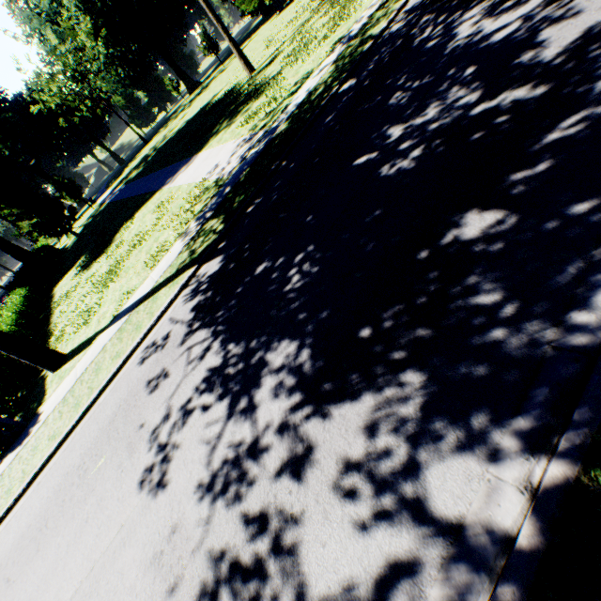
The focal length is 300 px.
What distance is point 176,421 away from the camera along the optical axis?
571 centimetres

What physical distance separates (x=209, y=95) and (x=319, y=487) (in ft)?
156

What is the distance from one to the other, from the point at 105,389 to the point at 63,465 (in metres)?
1.91

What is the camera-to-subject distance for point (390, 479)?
310 cm

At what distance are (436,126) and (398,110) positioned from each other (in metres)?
1.72

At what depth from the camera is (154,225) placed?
15.8 metres

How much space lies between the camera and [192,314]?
25.6 ft

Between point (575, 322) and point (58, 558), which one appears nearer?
point (575, 322)

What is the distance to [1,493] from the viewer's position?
8406mm

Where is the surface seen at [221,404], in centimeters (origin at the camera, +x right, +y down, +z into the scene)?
(-138, 181, 523)

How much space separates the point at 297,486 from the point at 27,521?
25.1 feet

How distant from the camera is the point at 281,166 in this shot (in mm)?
9875

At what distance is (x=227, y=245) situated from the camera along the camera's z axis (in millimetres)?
8898

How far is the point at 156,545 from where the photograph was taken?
438 centimetres

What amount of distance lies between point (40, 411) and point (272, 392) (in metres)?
10.3

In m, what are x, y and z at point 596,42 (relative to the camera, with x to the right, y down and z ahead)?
(4.65, -4.04, 4.71)

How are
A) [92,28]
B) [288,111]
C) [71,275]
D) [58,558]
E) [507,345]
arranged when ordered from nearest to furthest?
[507,345] < [58,558] < [288,111] < [71,275] < [92,28]

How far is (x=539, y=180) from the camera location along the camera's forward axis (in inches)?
157

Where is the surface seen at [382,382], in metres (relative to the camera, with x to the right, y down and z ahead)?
(1.02, 1.02, 3.72)

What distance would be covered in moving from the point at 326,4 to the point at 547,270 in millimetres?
30166

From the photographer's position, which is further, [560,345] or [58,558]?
[58,558]

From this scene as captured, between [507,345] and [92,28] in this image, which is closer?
[507,345]

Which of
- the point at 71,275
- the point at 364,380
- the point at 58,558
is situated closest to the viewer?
the point at 364,380
